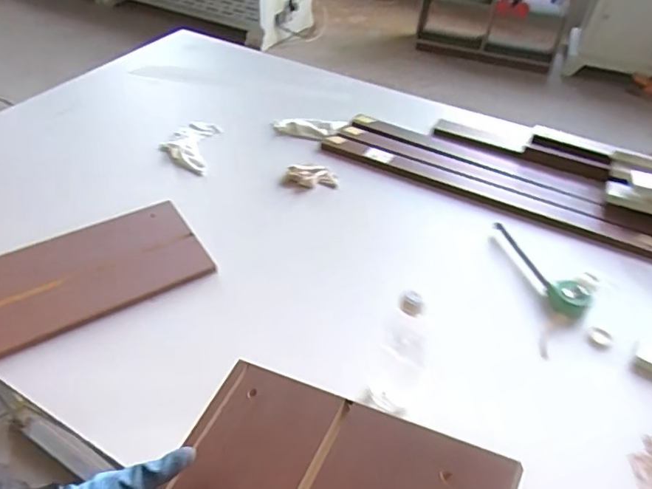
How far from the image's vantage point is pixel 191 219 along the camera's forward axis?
3.828ft

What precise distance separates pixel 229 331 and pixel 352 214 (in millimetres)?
399

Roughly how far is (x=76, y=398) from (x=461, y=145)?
101.5cm

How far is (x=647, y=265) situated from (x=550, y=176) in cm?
30.7

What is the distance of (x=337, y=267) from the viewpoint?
3.557 ft

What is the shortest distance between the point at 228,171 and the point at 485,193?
1.961ft

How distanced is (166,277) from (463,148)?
789 millimetres

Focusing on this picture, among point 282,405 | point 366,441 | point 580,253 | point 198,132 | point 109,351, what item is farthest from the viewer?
point 198,132

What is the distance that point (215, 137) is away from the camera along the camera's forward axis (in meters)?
1.274

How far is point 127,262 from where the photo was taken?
0.900 m

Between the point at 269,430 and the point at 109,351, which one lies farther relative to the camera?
the point at 109,351

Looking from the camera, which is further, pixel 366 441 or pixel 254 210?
pixel 254 210

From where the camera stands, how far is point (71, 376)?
2.709ft

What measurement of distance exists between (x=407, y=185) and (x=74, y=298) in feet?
2.427

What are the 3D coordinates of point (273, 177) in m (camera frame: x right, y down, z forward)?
(-0.121, -0.153, 1.134)

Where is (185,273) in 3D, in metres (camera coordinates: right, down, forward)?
(-0.256, 0.053, 0.898)

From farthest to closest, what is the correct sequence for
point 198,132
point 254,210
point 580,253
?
1. point 198,132
2. point 254,210
3. point 580,253

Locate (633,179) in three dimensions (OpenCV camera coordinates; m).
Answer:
(0.659, -0.141, 1.084)

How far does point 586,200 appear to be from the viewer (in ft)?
3.696

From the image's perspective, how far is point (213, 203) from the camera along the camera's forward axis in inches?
45.45

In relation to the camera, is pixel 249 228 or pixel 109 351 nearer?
pixel 109 351

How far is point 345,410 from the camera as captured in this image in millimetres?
506

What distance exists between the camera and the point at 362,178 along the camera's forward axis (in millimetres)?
1178
